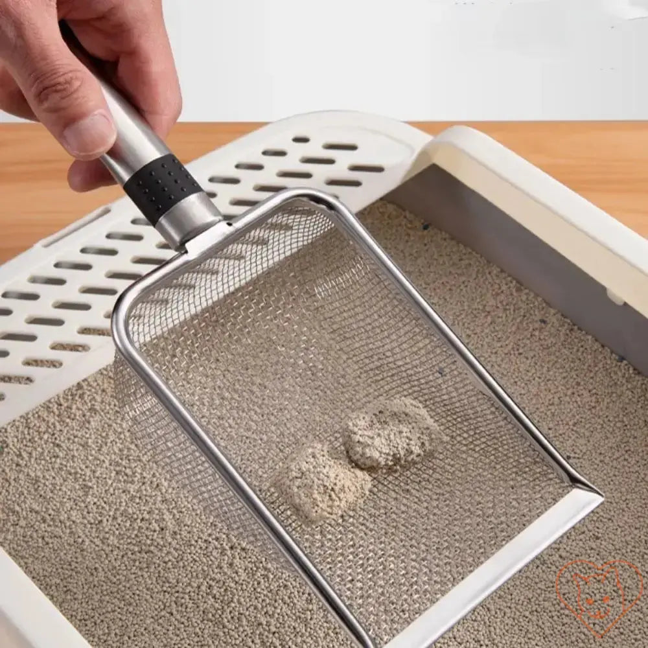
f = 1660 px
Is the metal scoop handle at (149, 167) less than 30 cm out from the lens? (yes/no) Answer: no
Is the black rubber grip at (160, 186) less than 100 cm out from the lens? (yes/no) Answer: yes
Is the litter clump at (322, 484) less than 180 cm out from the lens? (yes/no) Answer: yes
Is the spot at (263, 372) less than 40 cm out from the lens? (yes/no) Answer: no
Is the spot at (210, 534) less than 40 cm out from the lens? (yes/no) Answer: no
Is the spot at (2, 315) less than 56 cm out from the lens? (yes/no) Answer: no
